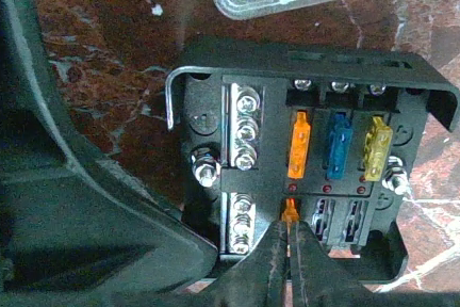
Distance from the fingertips to the fuse box @ (315, 127): 1.6 inches.
Projected onto the approach axis, the distance from the fingertips to the blue fuse comes to 0.4 inches.
The left/right gap between the gripper fingers and the blue fuse measures 0.8 inches right.
